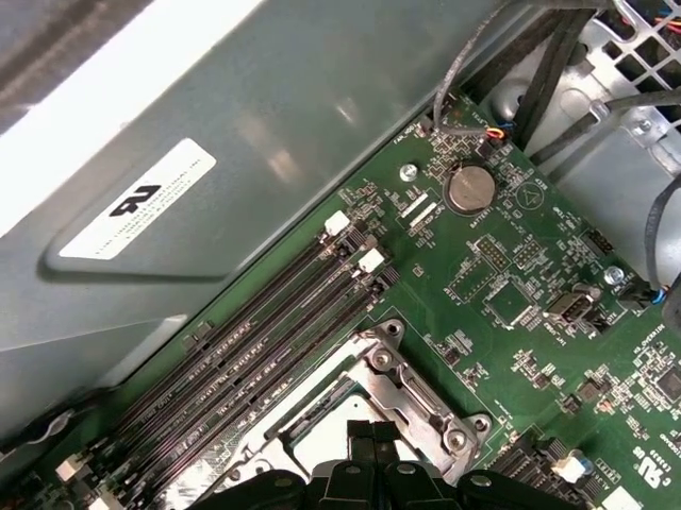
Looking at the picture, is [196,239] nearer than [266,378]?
Yes

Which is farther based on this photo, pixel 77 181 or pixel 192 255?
pixel 192 255

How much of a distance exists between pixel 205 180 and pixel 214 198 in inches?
0.48

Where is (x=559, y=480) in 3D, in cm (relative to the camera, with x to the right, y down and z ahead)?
(9.0, 9.1, 17.2)

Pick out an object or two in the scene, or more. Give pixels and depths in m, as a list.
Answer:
- coin battery [468,189]: 0.181 m

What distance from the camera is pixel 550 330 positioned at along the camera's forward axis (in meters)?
0.18

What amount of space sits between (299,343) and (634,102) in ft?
0.62

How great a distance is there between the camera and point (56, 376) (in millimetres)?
137

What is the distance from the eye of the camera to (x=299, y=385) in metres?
0.18

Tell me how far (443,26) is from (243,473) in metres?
0.19

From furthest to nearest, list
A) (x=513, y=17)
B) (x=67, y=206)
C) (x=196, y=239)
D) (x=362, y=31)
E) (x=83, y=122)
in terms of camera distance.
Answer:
(x=513, y=17), (x=196, y=239), (x=362, y=31), (x=67, y=206), (x=83, y=122)

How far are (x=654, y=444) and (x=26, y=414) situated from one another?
0.819 feet

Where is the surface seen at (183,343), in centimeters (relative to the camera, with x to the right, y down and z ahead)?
(-7.0, 3.7, 18.6)

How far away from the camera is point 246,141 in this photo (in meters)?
0.09

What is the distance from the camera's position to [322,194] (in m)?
0.18

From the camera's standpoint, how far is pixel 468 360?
0.18 metres

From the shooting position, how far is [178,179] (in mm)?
79

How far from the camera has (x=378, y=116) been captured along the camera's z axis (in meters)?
0.15
